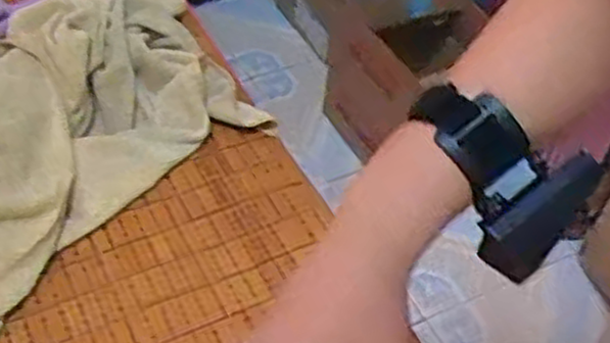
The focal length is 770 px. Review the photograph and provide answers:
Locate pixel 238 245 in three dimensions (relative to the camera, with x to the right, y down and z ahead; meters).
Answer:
(-0.055, 0.061, 0.635)

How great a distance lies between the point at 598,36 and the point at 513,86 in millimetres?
46

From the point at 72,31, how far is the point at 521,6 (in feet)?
1.456

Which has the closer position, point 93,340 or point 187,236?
point 93,340

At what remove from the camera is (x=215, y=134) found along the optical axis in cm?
70.6

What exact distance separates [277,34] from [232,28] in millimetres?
103

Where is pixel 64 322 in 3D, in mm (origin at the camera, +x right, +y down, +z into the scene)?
(-181, 114, 573)

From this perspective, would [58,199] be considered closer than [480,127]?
No

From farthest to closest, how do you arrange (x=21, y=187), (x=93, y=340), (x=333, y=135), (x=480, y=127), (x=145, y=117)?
(x=333, y=135) → (x=145, y=117) → (x=21, y=187) → (x=93, y=340) → (x=480, y=127)

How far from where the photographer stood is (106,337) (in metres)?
0.570

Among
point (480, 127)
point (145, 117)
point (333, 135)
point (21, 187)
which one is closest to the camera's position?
point (480, 127)

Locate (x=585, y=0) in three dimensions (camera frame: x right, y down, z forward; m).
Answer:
(0.133, -0.082, 0.376)

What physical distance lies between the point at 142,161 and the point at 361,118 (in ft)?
2.824

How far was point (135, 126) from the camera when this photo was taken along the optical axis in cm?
68.4

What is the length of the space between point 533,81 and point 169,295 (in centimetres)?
33.6

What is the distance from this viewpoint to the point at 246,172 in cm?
68.8

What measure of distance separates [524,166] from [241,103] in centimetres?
37.4

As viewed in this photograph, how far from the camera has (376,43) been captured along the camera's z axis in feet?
4.632

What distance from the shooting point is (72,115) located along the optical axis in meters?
0.662

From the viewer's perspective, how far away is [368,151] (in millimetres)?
1474

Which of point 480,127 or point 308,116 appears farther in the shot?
point 308,116

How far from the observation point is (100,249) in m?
0.617

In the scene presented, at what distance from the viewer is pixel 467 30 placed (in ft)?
4.717
